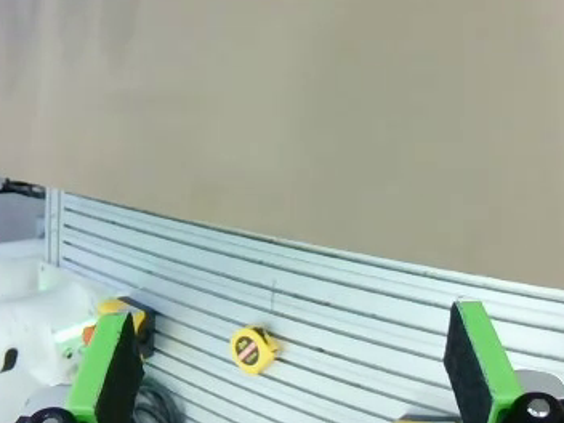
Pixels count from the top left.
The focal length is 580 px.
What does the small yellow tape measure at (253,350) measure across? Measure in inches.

2

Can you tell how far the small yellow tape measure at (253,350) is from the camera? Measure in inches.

28

